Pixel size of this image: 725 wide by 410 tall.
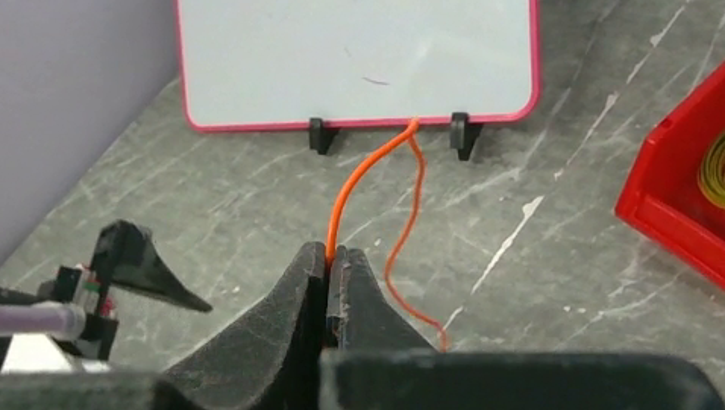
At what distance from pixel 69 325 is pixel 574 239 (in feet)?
1.27

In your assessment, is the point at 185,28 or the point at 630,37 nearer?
the point at 630,37

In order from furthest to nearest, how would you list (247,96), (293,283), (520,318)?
(247,96)
(520,318)
(293,283)

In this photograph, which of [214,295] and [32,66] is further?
[32,66]

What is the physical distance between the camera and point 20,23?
699 mm

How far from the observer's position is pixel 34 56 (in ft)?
2.38

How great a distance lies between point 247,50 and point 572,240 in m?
0.38

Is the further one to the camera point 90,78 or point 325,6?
point 90,78

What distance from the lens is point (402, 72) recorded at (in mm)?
589

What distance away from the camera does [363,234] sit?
1.958 ft

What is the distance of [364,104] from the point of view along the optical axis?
2.024ft

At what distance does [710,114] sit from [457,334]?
245 millimetres

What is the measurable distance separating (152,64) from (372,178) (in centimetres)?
37.5

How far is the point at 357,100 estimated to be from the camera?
621 millimetres

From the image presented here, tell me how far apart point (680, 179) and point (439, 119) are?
0.20 metres

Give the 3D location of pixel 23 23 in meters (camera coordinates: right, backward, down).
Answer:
(-0.369, -0.703, -0.197)

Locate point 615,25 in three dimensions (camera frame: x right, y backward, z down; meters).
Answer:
(0.233, -0.600, -0.166)

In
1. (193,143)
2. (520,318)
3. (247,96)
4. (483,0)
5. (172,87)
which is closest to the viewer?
(520,318)

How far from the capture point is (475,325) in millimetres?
513

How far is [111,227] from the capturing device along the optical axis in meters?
0.32

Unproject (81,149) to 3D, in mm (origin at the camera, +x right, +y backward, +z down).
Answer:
(-349, -811, -69)

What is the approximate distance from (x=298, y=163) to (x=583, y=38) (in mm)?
301

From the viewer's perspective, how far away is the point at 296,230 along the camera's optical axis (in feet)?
2.07
